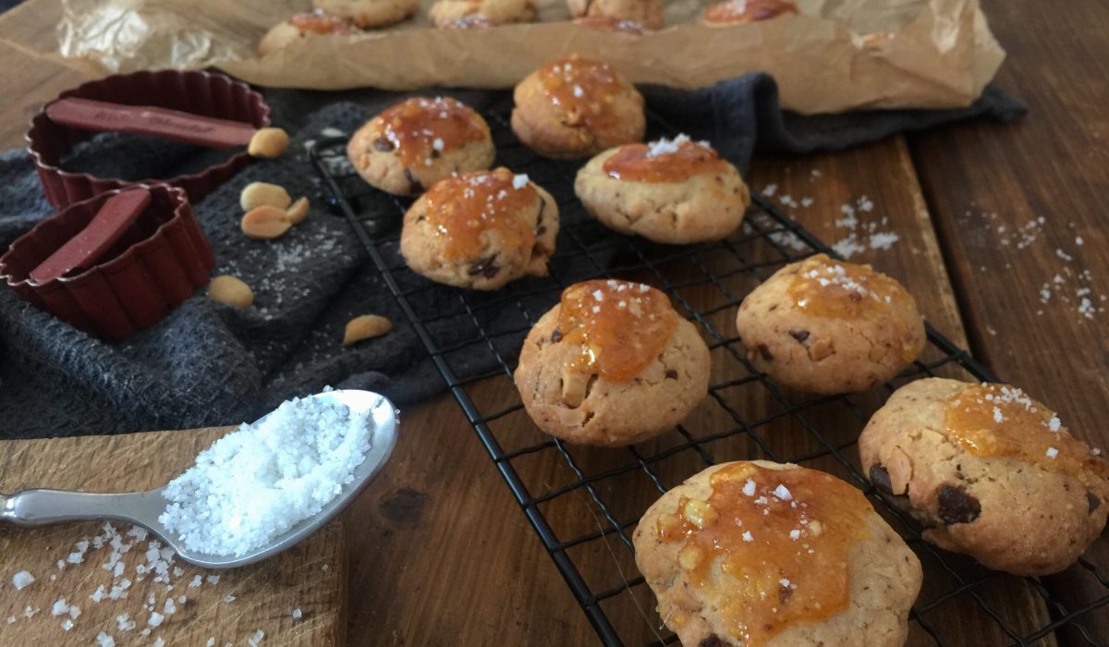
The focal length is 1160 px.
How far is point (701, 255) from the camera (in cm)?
42.7
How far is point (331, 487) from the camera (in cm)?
31.2
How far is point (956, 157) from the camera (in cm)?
48.4
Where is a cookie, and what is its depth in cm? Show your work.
Location: (611, 364)
Edge pixels: (514, 377), (706, 353)
Size in the image = sqrt((706 - 514)^2 + (377 - 353)^2) = 193 px
Actual size: about 5.7 cm
Distance = focal length * actual size / size in the image = 1160 * 5.7 / 193 = 34.3 cm
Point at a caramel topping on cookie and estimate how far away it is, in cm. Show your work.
Location: (664, 161)
Edge pixels: (604, 164), (726, 162)
Size in the image = sqrt((726 - 604)^2 + (164 - 162)^2) = 122 px
Actual size: about 4.3 cm
Distance = focal length * actual size / size in the image = 1160 * 4.3 / 122 = 40.9 cm
